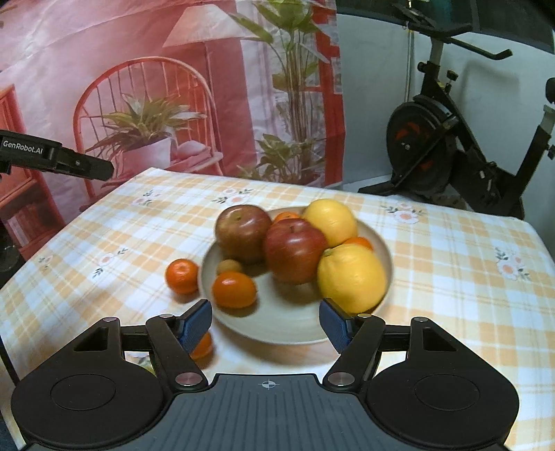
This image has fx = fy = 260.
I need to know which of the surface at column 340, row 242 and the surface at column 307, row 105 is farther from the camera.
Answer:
The surface at column 307, row 105
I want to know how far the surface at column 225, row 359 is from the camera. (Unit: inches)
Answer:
Roughly 8.0 in
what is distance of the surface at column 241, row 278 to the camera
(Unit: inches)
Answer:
Roughly 9.2 in
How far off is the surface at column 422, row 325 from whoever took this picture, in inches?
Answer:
Roughly 3.0 in
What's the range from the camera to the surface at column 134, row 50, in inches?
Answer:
Roughly 18.2 in
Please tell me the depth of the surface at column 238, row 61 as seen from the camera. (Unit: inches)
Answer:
Roughly 24.3 in
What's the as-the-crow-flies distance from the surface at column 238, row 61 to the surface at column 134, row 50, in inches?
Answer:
Roughly 12.0 in
